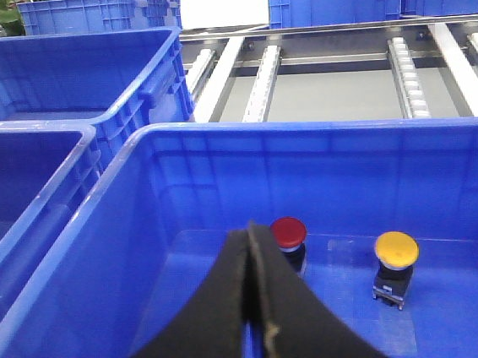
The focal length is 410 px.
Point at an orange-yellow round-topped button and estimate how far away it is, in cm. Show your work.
Location: (396, 248)
Endpoints: (396, 231), (396, 268)
Span in pixels = 268 - 231 = 37 px
Actual span ~ 3.5 cm
Distance = focal length * actual span / span in pixels = 410 * 3.5 / 37 = 38.8 cm
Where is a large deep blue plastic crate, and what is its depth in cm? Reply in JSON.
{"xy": [101, 13], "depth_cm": 154.8}
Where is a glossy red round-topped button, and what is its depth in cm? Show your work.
Location: (289, 230)
Endpoints: (283, 218), (297, 246)
Span in pixels = sqrt((297 - 283)**2 + (246 - 218)**2) = 31 px
Actual span ~ 3.4 cm
Distance = focal length * actual span / span in pixels = 410 * 3.4 / 31 = 45.0 cm
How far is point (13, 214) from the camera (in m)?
0.593
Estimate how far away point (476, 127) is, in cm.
39.5
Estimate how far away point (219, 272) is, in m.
0.089
